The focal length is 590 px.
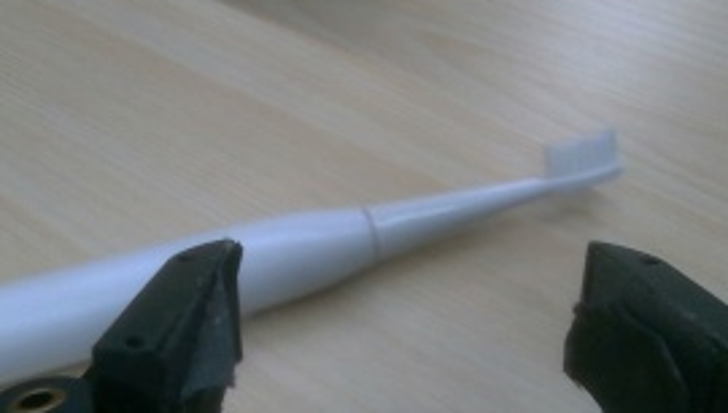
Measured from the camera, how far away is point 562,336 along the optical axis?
0.533ft

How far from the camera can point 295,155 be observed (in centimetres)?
20.4

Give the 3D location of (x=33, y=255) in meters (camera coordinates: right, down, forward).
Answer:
(-0.103, 0.015, 0.181)

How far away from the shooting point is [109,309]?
0.149 metres

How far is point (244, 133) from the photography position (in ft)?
0.688

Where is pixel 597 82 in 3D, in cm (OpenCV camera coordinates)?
(8.7, -4.6, 22.3)

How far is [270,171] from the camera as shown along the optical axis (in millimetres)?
199

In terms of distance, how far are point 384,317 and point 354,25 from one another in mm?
132

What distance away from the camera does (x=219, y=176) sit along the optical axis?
0.198 m

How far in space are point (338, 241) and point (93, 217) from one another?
0.086 meters

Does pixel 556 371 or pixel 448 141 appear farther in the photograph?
pixel 448 141

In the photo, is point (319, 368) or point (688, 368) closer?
point (688, 368)

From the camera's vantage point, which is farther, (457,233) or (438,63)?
(438,63)

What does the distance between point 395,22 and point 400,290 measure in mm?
124

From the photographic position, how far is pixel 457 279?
0.569ft

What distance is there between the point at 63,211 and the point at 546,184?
15.4cm

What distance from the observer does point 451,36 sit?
24.0 cm
